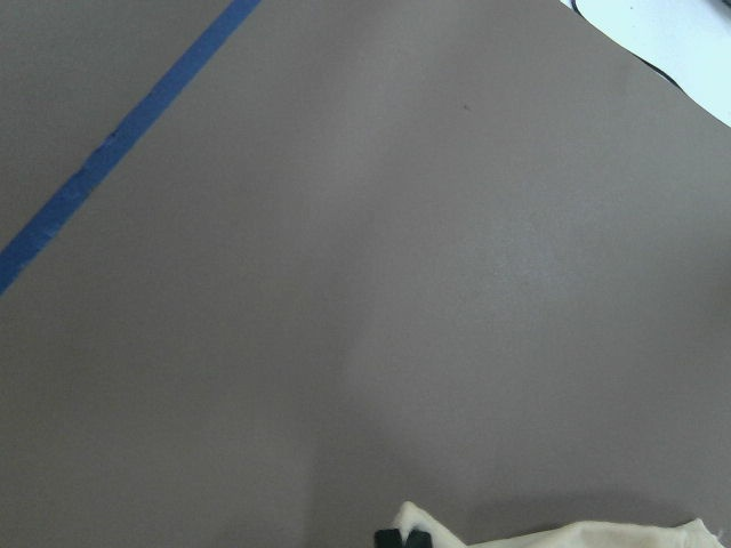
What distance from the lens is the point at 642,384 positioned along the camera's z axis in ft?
0.88

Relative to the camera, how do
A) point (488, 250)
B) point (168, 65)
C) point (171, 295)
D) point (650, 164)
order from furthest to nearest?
point (650, 164), point (488, 250), point (168, 65), point (171, 295)

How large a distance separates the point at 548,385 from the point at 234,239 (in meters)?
0.16

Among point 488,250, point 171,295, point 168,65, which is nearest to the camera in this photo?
point 171,295

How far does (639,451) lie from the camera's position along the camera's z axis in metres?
0.26

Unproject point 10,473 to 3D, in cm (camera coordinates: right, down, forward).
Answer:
(-11.7, 6.5, 17.5)

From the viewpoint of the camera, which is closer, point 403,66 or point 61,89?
point 61,89

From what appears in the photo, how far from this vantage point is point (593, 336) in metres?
0.27

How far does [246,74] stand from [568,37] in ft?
0.67

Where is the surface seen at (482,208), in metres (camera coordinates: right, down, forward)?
(0.059, -0.035, 0.267)

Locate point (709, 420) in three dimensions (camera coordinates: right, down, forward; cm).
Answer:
(17.9, 7.5, 27.5)

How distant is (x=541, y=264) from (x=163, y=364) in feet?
0.60

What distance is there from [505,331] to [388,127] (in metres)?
0.12

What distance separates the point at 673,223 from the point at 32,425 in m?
0.33

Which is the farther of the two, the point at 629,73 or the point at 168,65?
the point at 629,73

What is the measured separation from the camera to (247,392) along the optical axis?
0.21 metres

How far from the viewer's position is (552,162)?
29.1 centimetres

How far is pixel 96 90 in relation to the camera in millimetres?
221

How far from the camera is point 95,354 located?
0.19 metres

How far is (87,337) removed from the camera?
0.635ft

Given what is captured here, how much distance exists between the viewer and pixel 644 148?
319 mm

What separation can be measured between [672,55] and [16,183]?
57.7 centimetres

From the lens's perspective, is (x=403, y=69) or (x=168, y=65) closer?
(x=168, y=65)
